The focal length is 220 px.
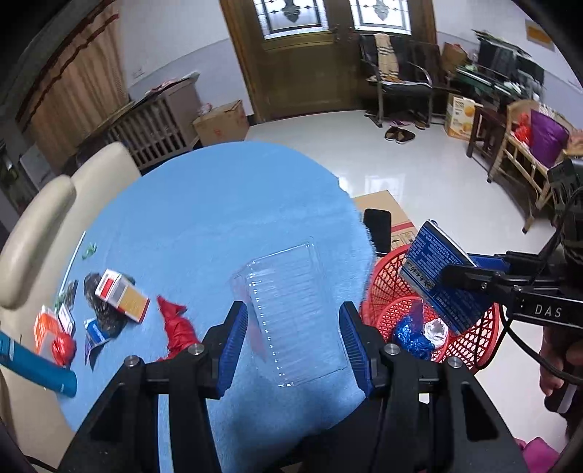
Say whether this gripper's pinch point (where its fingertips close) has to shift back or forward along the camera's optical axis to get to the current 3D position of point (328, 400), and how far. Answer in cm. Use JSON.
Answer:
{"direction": "forward", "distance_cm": 6.9}

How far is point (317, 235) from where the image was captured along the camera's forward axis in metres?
0.33

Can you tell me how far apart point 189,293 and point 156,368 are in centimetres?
26.5

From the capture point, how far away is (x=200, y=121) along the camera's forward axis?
5.965 ft

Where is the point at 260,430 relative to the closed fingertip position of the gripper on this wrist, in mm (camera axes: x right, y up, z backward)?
(-32, -159, -51)

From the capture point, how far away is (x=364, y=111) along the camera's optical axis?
2.08 meters

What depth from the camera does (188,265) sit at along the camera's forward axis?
1.124ft

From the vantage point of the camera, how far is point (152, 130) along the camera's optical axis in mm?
1621

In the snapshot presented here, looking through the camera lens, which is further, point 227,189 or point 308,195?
point 227,189

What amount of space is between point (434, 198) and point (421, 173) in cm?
26.8

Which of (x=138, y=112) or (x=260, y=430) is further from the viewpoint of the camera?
(x=138, y=112)

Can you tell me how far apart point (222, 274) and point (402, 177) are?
1415mm

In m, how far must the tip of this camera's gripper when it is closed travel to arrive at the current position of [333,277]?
0.16

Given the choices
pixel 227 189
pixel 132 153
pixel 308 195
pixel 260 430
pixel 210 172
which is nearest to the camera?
pixel 260 430

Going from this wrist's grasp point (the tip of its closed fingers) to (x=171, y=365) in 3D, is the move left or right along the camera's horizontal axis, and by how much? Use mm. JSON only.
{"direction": "left", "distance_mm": 41}

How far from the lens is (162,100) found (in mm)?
1395

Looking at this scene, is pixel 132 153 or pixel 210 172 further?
pixel 132 153

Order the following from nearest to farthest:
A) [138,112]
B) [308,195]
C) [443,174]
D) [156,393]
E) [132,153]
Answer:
[156,393], [308,195], [443,174], [138,112], [132,153]

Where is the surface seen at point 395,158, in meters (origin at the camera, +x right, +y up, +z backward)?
(0.789, 0.688, -1.455)

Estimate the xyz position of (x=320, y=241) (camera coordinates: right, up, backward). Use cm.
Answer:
(4.3, 1.3, -32.1)

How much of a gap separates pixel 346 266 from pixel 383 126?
6.982ft

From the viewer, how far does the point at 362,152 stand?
157.4cm

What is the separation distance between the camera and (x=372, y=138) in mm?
1689

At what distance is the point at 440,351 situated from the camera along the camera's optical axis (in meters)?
0.32

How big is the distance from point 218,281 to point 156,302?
119 mm

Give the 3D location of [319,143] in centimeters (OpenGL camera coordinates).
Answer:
(24.1, 92.4, -177.5)

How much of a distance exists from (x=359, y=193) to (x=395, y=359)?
134.5 centimetres
